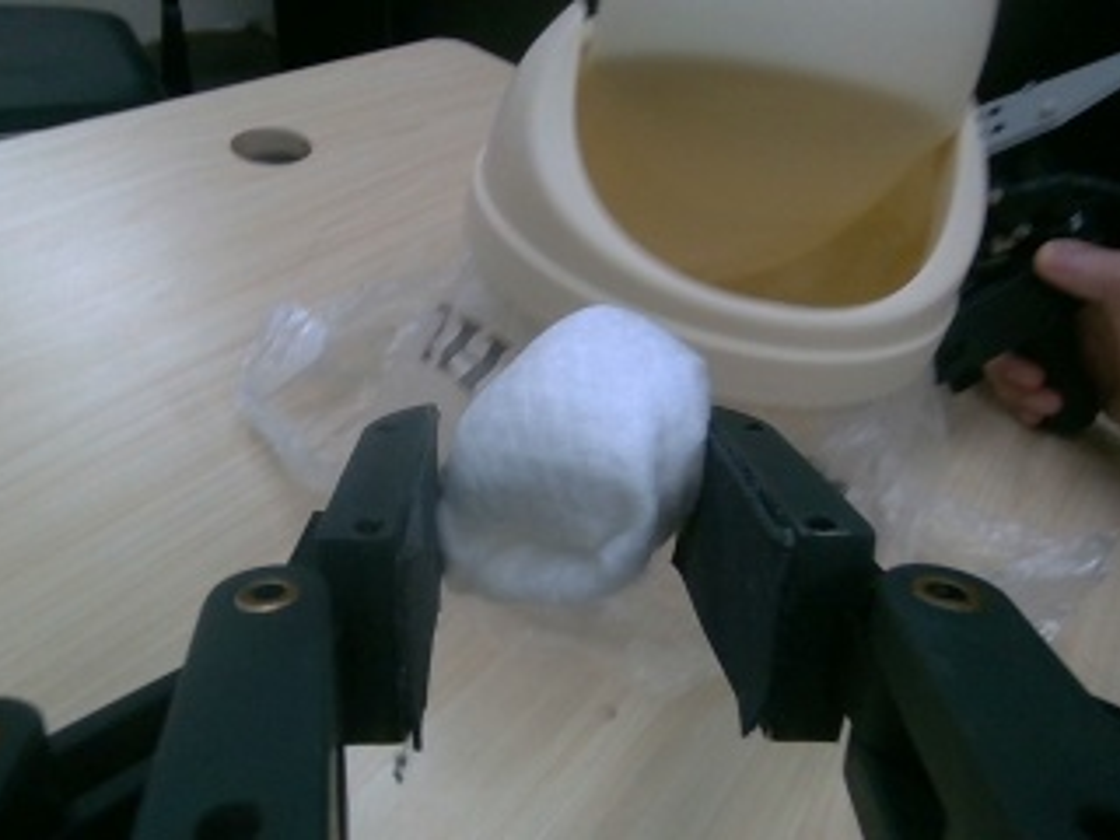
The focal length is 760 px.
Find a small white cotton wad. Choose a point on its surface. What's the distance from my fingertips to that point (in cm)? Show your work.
Where the fingertips would meet: at (555, 470), depth ~ 11.4 cm
Small white cotton wad: at (579, 435), depth ~ 8.8 cm
Forward = object depth - fingertip depth = 8.8 - 11.4 = -2.6 cm
Right of the fingertips ~ 0.1 cm
Down from the fingertips ~ -0.6 cm
Distance = sqrt(forward**2 + right**2 + down**2) = sqrt((-2.6)**2 + 0.1**2 + (-0.6)**2) = 2.7 cm
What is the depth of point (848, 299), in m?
0.211
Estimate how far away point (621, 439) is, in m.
0.087
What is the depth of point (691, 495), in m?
0.096
